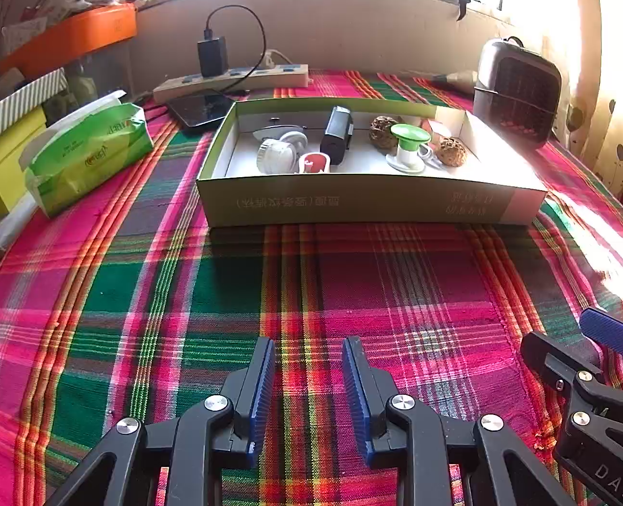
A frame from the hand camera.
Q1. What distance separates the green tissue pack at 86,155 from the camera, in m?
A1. Approx. 0.210 metres

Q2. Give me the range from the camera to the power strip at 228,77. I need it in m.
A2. Approx. 0.392 metres

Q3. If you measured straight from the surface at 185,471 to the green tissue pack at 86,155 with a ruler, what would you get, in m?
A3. Approx. 0.283 metres

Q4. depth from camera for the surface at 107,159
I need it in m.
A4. Approx. 0.222 metres

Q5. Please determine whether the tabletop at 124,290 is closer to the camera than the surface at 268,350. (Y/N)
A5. N

